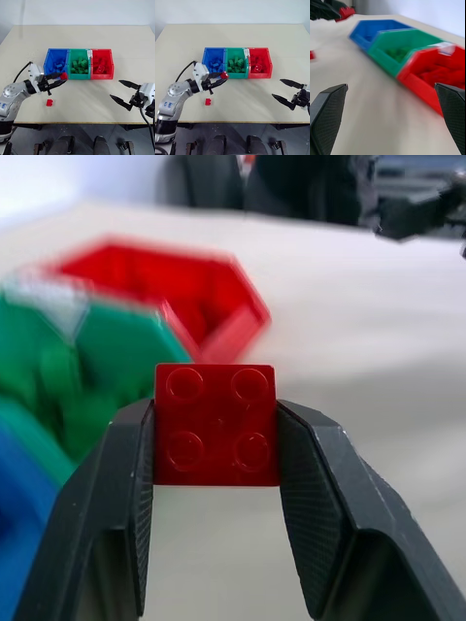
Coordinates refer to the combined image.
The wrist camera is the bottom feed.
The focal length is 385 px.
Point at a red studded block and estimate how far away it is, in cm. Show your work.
Pixel: (216, 426)
Edge pixels: (216, 364), (216, 485)
Apparent size = 485 - 364 = 121 px
True size ≈ 3.1 cm
Distance = focal length * true size / apparent size = 385 * 3.1 / 121 = 9.9 cm
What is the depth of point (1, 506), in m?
0.17
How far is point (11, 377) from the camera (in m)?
0.27
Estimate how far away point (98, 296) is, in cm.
26.7
